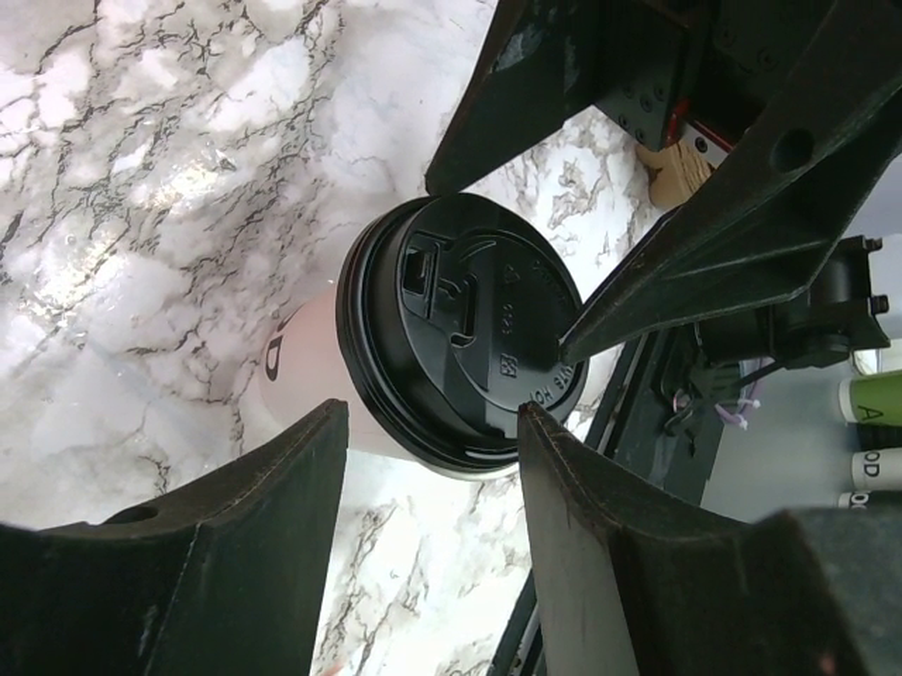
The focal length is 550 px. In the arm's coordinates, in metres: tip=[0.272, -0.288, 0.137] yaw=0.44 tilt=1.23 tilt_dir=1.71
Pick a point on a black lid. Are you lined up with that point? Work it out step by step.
Black lid: at (458, 338)
Where the gripper would land if it went straight down: (431, 414)
Gap right in the picture ≈ 0.008 m
Gap up in the picture ≈ 0.022 m
Picture right, in the arm's axes = (cos(yaw), sin(yaw)) = (cos(0.44), sin(0.44)) = (0.905, 0.426)
Picture up, in the arm's axes = (-sin(yaw), cos(yaw)) = (-0.426, 0.905)
Move = gap right × picture right + gap up × picture up = 0.008 × (0.905, 0.426) + 0.022 × (-0.426, 0.905) = (-0.002, 0.023) m
Goal = tip + move = (0.272, -0.288) + (-0.002, 0.023) = (0.270, -0.265) m
Length of the move = √((-0.002)² + 0.023²) = 0.023 m
Lined up (within 0.02 m)? 0.023 ≥ 0.02, so no
